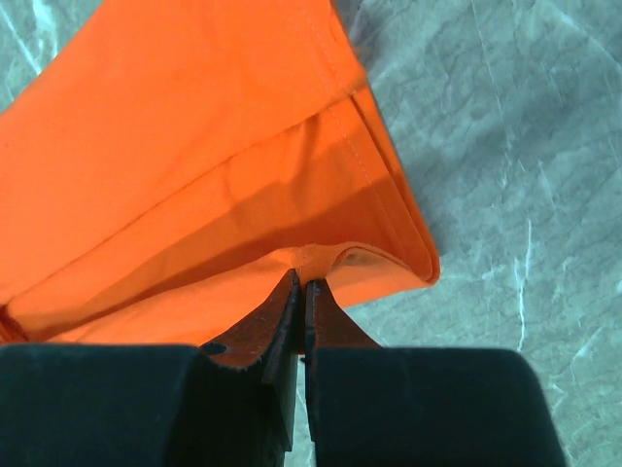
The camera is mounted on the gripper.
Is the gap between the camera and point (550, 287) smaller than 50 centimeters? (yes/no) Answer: Yes.
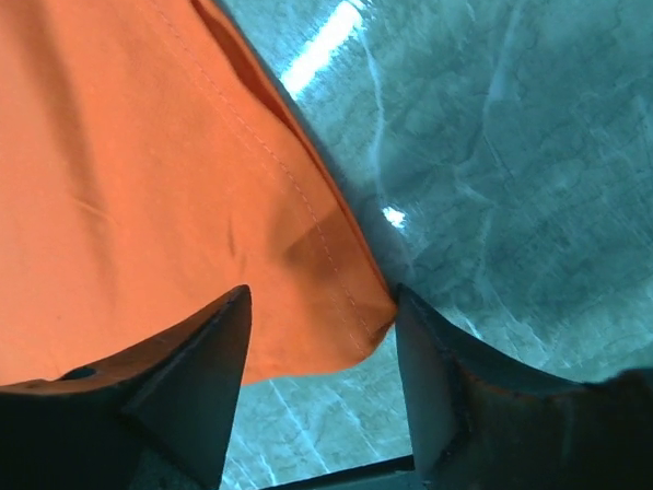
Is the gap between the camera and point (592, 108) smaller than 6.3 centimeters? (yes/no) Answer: No.
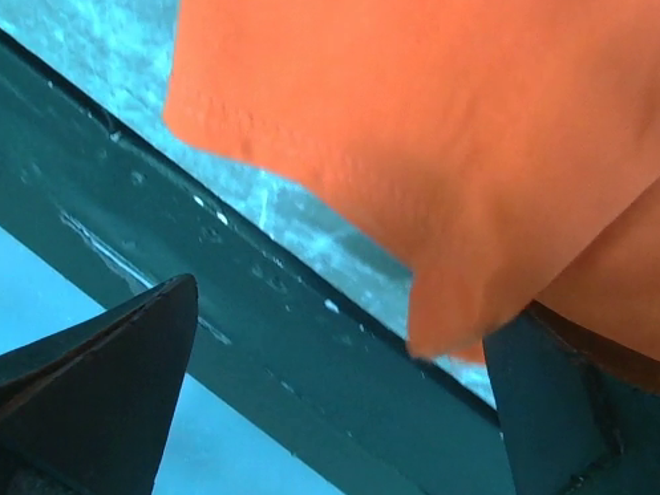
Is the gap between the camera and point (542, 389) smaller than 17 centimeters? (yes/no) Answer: Yes.
